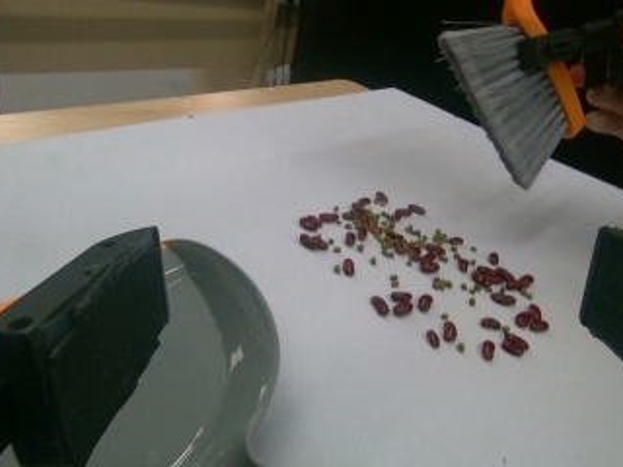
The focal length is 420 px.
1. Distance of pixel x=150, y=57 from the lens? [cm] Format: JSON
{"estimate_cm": 155.9}
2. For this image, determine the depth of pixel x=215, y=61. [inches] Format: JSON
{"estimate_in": 68.4}
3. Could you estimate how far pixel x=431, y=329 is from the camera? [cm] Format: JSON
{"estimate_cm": 26.7}
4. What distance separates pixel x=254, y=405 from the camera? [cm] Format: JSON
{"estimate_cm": 17.1}
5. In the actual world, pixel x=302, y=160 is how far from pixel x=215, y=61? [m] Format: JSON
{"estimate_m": 1.499}
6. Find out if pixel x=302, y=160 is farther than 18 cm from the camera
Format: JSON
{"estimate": true}
